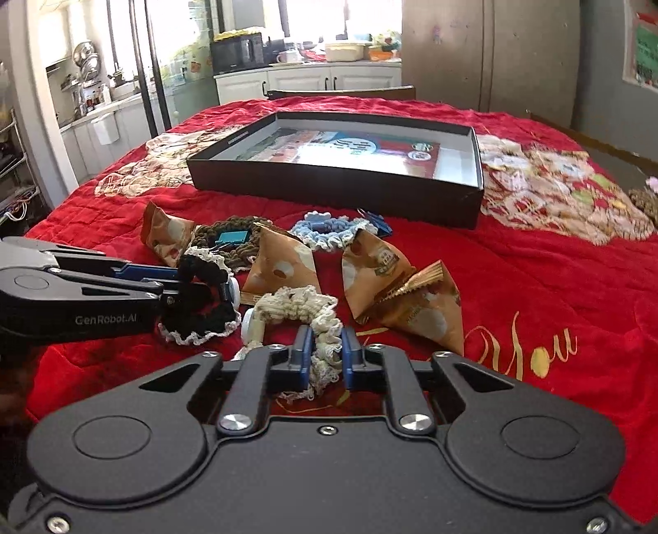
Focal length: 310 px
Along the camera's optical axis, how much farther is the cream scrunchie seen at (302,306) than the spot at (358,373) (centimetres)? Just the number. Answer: 7.5
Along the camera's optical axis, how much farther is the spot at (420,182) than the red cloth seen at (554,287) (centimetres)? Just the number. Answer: 5.2
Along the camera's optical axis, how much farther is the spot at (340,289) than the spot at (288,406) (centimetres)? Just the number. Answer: 6.0
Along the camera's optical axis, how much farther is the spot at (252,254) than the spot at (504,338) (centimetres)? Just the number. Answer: 6.2
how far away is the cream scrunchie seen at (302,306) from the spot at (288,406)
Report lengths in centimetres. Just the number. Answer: 5.6
